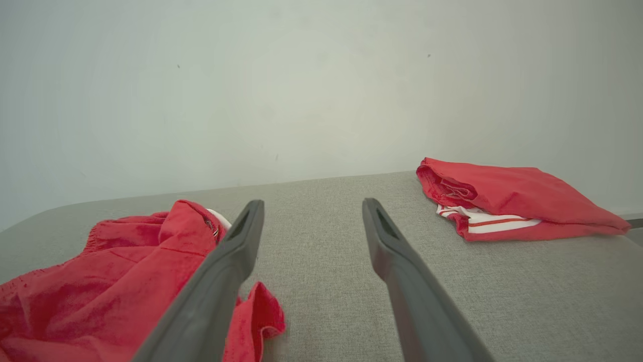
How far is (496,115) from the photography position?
1.905ft

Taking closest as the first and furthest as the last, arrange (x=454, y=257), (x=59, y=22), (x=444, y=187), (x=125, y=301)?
(x=125, y=301) < (x=454, y=257) < (x=444, y=187) < (x=59, y=22)

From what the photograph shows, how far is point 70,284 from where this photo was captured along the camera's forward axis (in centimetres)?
22.4

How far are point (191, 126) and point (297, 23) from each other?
35.1cm

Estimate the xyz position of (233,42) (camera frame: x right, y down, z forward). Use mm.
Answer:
(-192, -348, 530)

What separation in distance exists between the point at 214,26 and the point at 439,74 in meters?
0.51

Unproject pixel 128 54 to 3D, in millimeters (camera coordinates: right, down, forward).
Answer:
(-447, -338, 546)

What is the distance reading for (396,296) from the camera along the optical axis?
0.243 ft

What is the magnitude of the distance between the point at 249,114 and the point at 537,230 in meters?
0.59

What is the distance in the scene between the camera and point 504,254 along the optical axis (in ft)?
0.83

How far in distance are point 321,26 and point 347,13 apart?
2.29 inches

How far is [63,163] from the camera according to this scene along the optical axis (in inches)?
26.24

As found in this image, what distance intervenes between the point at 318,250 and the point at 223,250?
20.5cm

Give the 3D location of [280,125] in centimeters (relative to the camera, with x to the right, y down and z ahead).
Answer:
(-10.2, -18.5, 60.8)

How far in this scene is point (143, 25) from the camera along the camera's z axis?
521mm

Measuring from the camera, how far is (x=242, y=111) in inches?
23.42

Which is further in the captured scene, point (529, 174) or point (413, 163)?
point (413, 163)

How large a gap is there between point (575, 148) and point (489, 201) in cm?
59.4

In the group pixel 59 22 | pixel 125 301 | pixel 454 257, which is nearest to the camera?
pixel 125 301

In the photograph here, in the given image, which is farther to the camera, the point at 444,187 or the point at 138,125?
the point at 138,125

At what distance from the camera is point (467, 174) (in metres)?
0.35

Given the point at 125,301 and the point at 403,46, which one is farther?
the point at 403,46

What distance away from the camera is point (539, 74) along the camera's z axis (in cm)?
53.6
